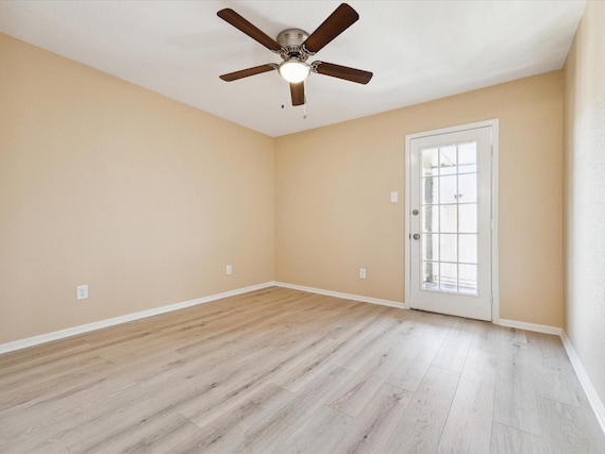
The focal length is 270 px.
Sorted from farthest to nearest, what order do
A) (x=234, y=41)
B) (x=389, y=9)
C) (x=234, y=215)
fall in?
(x=234, y=215), (x=234, y=41), (x=389, y=9)

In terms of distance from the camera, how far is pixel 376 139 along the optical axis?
3511mm

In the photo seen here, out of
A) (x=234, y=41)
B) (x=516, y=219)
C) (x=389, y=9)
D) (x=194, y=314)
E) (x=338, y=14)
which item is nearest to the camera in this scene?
(x=338, y=14)

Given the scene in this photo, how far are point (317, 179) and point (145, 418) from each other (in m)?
3.31

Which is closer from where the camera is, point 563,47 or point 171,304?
point 563,47

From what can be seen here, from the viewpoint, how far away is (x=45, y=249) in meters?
2.41

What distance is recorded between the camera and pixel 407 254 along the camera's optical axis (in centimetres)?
325

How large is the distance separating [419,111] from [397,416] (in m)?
3.09

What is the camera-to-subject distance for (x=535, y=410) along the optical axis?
144 centimetres

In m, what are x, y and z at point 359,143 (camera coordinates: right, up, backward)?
(0.78, 1.13, -3.66)

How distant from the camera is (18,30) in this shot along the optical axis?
2.16m

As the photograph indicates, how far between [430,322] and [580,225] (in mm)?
1507

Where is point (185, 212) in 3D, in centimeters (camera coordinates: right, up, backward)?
(-143, 18, -341)

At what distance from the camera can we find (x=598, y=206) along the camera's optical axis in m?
1.51

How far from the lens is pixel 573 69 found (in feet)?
6.70

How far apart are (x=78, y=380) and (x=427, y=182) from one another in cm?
355

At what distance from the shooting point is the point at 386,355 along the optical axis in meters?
2.11

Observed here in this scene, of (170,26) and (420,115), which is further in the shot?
(420,115)

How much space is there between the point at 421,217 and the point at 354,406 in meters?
2.29

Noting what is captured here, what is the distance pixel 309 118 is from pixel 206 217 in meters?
1.92

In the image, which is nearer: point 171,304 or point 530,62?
point 530,62

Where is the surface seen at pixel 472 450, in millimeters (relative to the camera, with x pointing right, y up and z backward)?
(768, -1005, -1199)

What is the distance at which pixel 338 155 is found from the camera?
3858mm
